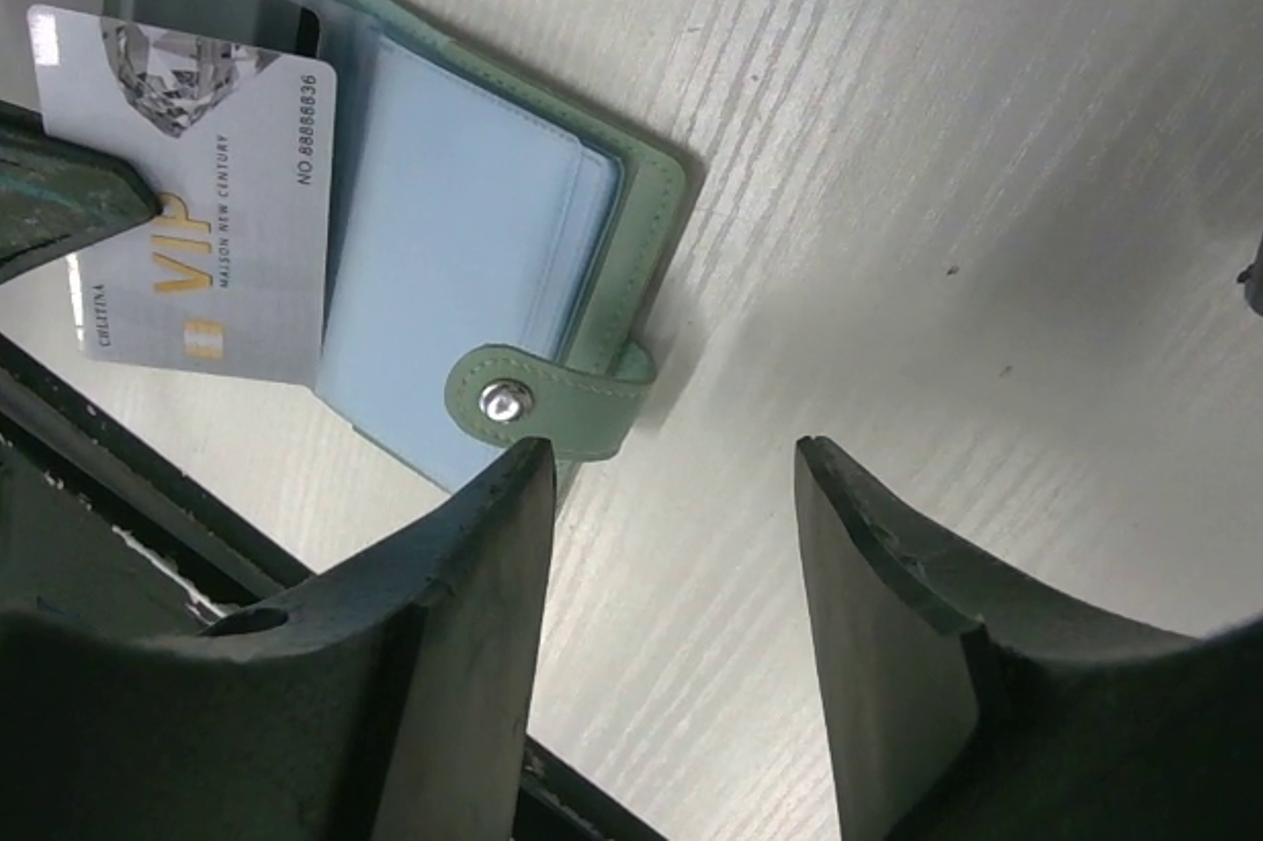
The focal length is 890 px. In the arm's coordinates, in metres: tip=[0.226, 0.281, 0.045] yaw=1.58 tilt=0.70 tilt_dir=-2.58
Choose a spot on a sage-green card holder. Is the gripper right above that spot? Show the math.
Sage-green card holder: at (508, 205)
Where the gripper would land: (748, 383)
Gap right in the image ≈ -0.050 m
Gap up in the image ≈ 0.034 m
Image right, in the arm's axes = (cos(yaw), sin(yaw)) = (cos(1.58), sin(1.58)) = (-0.009, 1.000)
Image up, in the arm's axes = (-sin(yaw), cos(yaw)) = (-1.000, -0.009)
Move = gap right × image right + gap up × image up = -0.050 × (-0.009, 1.000) + 0.034 × (-1.000, -0.009) = (-0.034, -0.050) m
Goal = tip + move = (0.226, 0.281) + (-0.034, -0.050) = (0.192, 0.231) m
Length of the move = √((-0.034)² + (-0.050)²) = 0.060 m
Lined up (within 0.02 m)? 0.060 ≥ 0.02, so no
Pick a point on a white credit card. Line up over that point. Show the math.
White credit card: at (205, 109)
Where the gripper would land: (748, 383)
Gap right in the image ≈ -0.104 m
Gap up in the image ≈ 0.055 m
Image right, in the arm's axes = (cos(yaw), sin(yaw)) = (cos(1.58), sin(1.58)) = (-0.009, 1.000)
Image up, in the arm's axes = (-sin(yaw), cos(yaw)) = (-1.000, -0.009)
Move = gap right × image right + gap up × image up = -0.104 × (-0.009, 1.000) + 0.055 × (-1.000, -0.009) = (-0.054, -0.104) m
Goal = tip + move = (0.226, 0.281) + (-0.054, -0.104) = (0.172, 0.177) m
Length of the move = √((-0.054)² + (-0.104)²) = 0.117 m
Lined up to begin with (within 0.02 m)? 0.117 ≥ 0.02, so no
